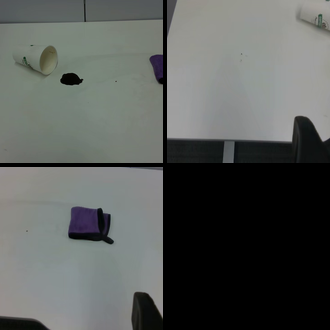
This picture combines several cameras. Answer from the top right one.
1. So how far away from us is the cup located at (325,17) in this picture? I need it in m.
roughly 0.549 m
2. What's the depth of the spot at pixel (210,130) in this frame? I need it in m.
roughly 0.487 m
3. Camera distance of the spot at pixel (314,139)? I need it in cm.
roughly 9.7 cm
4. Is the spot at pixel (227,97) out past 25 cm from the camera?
yep
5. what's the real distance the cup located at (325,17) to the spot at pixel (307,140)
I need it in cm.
roughly 52.2 cm
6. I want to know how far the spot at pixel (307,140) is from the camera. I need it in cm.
roughly 9.6 cm
